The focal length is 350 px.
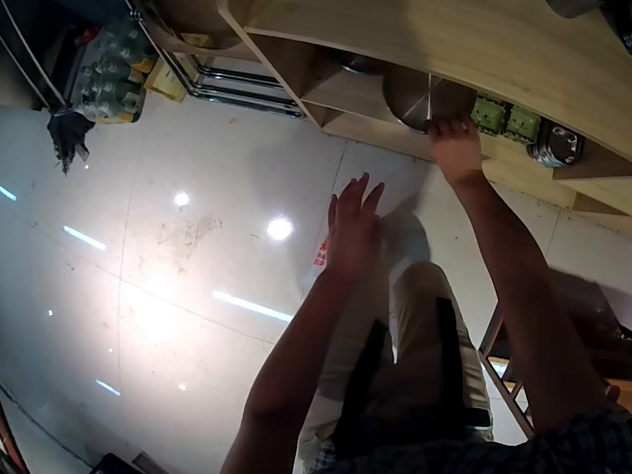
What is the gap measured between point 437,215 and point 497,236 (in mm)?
737

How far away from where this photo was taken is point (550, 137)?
536 millimetres

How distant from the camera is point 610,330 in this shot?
101.4cm

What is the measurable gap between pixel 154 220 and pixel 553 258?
1518 mm

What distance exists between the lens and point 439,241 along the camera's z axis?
42.75 inches

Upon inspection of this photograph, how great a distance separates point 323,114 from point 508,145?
54.8 centimetres

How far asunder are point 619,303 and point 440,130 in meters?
1.25

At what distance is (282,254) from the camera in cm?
126.4

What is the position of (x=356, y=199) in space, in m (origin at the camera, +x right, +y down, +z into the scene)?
(0.057, -0.053, 0.490)

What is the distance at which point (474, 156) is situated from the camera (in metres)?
0.48

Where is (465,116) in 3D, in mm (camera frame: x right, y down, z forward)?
(252, -211, 537)

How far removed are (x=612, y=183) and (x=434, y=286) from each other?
0.55m

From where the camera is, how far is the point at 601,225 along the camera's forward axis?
100.7 cm

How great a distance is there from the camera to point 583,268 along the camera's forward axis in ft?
3.36

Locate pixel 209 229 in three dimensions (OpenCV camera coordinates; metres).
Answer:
(-0.395, -0.026, 1.244)

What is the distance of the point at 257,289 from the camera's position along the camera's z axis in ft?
4.20

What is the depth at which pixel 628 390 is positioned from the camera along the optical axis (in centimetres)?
47.7
